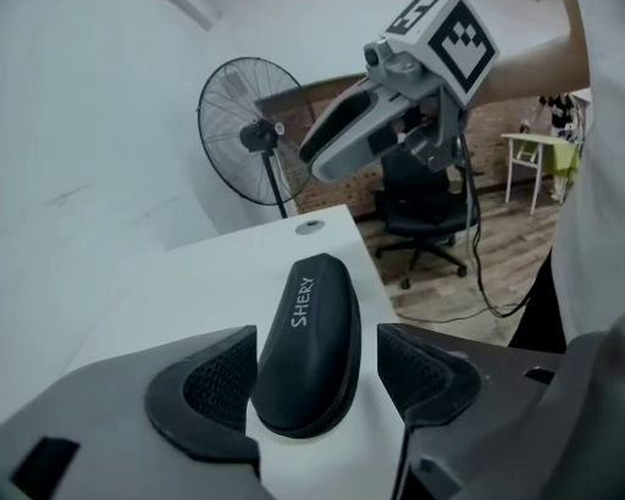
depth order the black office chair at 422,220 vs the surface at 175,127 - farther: black office chair at 422,220
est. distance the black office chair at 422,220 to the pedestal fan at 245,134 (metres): 1.046
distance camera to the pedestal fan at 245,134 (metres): 0.833
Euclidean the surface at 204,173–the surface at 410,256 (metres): 1.456
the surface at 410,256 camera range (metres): 1.311
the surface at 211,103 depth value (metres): 0.567
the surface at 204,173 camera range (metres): 0.801
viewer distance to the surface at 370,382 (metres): 0.130
